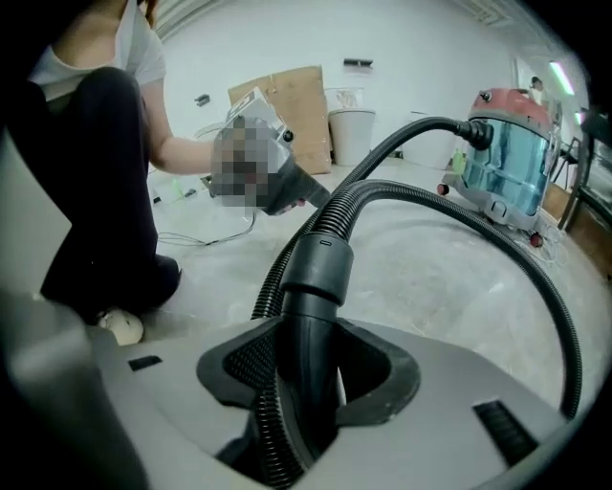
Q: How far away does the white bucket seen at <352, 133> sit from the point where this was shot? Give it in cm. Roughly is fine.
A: 86 cm
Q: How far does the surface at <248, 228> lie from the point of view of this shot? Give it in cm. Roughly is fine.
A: 43 cm
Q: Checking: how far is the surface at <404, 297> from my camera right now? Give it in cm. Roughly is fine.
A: 19 cm
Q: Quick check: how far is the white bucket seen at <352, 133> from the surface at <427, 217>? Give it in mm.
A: 883 mm
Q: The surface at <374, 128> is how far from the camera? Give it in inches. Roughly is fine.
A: 49 in
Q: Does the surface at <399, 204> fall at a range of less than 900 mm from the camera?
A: yes
